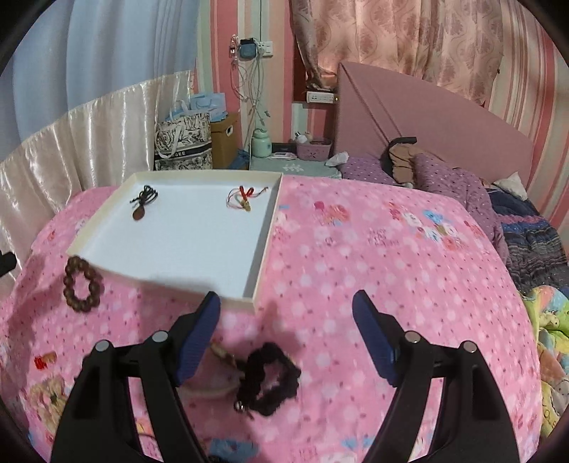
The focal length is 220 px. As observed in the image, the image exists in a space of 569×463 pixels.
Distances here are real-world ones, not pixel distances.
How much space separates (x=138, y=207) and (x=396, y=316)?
0.437 metres

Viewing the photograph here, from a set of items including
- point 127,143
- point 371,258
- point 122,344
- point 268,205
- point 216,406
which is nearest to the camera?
point 216,406

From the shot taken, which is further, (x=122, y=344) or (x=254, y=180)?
(x=254, y=180)

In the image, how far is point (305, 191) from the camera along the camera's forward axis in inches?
14.68

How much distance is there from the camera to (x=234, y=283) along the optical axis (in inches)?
9.80

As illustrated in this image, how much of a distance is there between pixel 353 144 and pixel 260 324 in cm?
109.5

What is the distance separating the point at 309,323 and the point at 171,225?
0.836 feet

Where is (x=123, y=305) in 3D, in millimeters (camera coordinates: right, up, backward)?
(-208, -91, -214)

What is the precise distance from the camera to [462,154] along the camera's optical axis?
100.9 cm

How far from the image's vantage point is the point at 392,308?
218 mm

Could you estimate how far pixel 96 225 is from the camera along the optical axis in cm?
29.2

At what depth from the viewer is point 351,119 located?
98.3cm

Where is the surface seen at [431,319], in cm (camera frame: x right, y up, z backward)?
(17.2, -10.1, -20.1)

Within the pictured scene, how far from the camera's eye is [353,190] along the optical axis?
37.9cm

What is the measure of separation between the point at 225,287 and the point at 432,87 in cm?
142.9

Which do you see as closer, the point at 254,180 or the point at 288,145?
the point at 254,180

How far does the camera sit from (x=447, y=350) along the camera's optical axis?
60 millimetres
